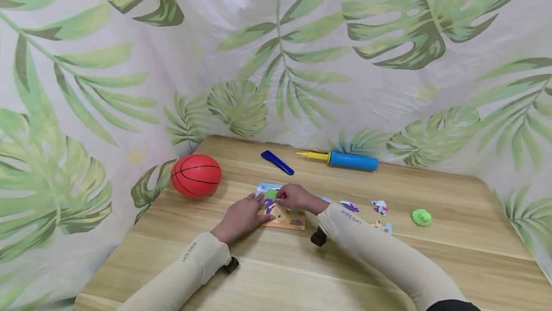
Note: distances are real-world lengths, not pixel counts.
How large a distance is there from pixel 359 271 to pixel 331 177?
30.2cm

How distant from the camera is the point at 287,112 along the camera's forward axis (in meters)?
0.657

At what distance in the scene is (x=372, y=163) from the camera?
70.4 cm

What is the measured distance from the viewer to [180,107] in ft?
2.179

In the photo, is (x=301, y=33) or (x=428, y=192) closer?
(x=301, y=33)

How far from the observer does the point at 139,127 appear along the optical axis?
506 millimetres

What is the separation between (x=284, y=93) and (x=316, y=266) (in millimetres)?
498

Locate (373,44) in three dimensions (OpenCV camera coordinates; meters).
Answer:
(0.201, -0.282, 0.477)

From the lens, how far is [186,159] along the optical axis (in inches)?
20.89

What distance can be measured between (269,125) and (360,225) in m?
0.453

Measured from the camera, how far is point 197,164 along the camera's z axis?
54.0 centimetres

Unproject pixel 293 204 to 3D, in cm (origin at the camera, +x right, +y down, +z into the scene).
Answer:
(1.8, 13.0, 49.9)

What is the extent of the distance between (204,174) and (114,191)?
18.7 cm

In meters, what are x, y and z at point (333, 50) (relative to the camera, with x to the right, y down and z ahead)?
(0.115, -0.282, 0.507)

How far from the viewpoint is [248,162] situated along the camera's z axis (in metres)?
0.709

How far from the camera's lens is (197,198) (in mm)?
594

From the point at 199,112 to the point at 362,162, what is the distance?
1.917 ft

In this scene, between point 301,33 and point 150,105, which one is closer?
point 301,33

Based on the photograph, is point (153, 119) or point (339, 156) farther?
point (339, 156)

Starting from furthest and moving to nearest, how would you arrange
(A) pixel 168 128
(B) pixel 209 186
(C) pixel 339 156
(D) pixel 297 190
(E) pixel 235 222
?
1. (C) pixel 339 156
2. (A) pixel 168 128
3. (B) pixel 209 186
4. (D) pixel 297 190
5. (E) pixel 235 222

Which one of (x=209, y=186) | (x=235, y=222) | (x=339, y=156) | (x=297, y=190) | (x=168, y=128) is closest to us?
(x=235, y=222)

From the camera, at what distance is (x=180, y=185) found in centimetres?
52.2

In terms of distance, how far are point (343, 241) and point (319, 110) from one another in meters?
0.416
